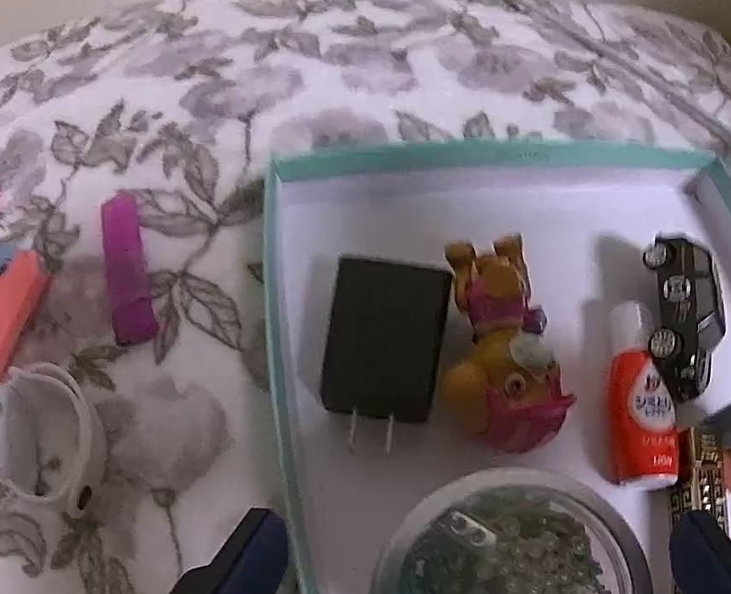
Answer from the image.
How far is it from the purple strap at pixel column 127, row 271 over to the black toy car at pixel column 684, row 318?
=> 9.2 in.
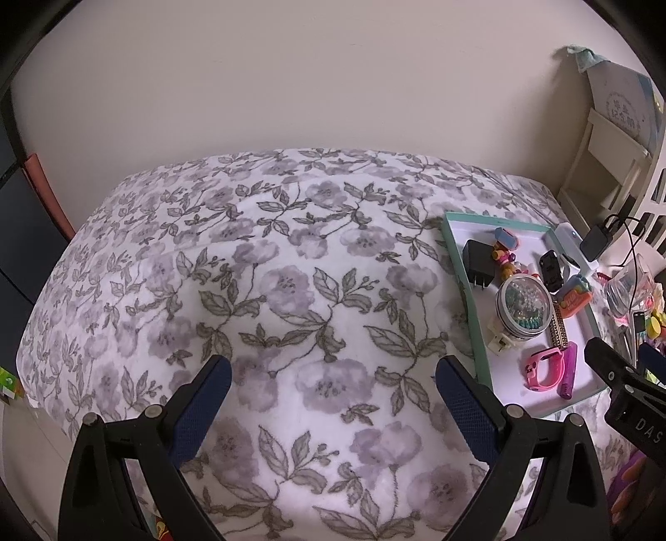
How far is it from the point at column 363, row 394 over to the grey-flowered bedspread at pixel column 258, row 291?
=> 6.8 in.
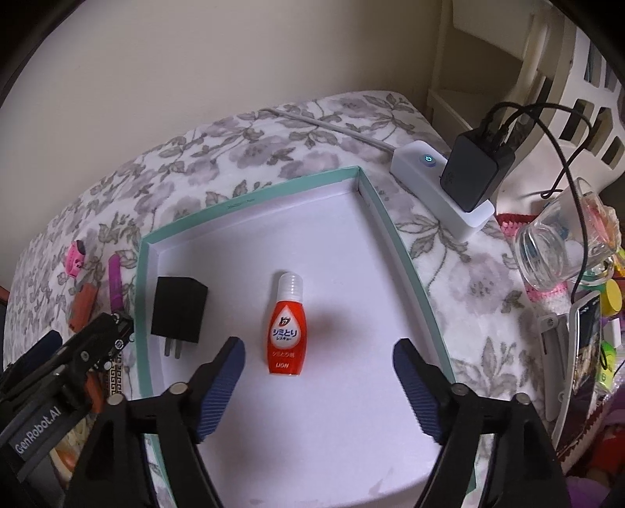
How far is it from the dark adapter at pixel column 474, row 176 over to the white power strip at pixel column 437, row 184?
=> 2.0 in.
